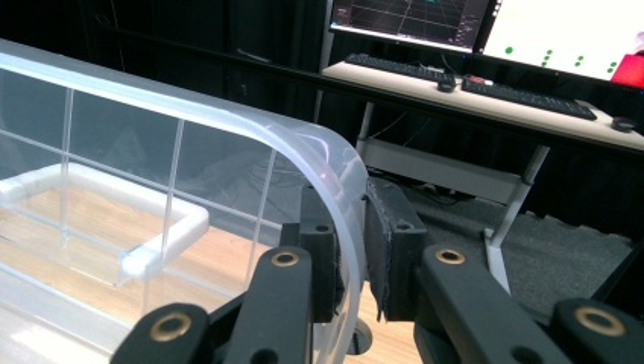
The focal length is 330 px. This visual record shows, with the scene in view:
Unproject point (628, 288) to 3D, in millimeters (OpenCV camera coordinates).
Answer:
(890, 307, 949)

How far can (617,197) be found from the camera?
178.0cm

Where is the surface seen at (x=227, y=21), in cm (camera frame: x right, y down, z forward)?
(-36.9, -63.6, 129.2)

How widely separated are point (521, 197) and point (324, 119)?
3.745 feet

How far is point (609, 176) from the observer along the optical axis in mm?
1743

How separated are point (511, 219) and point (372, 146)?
0.714 meters

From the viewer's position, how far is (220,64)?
1120 millimetres

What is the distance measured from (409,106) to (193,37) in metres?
1.268

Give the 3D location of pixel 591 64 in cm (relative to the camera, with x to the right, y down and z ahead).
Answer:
(97.9, -42.9, 118.2)

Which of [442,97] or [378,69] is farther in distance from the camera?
[378,69]

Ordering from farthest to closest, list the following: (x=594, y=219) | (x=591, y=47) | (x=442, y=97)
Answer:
(x=594, y=219)
(x=591, y=47)
(x=442, y=97)

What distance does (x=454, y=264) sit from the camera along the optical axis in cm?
6.8

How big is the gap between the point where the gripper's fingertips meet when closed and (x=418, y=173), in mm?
1588

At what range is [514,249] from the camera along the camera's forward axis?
5.319 ft

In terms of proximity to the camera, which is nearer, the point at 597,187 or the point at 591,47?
the point at 591,47

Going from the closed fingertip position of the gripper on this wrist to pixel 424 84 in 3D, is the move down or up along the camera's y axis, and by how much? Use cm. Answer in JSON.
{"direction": "up", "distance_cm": 36.4}

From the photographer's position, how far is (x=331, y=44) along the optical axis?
1.779 meters

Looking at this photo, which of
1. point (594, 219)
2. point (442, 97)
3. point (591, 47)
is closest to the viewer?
point (442, 97)

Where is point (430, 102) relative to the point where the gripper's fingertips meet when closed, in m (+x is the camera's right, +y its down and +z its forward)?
(0.313, -0.245, 0.852)

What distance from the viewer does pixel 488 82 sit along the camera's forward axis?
1301mm

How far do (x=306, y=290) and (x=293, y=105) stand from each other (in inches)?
81.35

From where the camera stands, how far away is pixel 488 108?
3.283ft

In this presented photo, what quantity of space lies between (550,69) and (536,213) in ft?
3.303

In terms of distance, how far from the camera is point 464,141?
179.8 cm

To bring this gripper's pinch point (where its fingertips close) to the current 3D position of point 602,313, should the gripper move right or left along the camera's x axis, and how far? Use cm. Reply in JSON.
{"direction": "right", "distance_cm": 3.8}

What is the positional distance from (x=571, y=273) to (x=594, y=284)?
0.295 ft

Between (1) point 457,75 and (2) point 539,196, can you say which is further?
(2) point 539,196
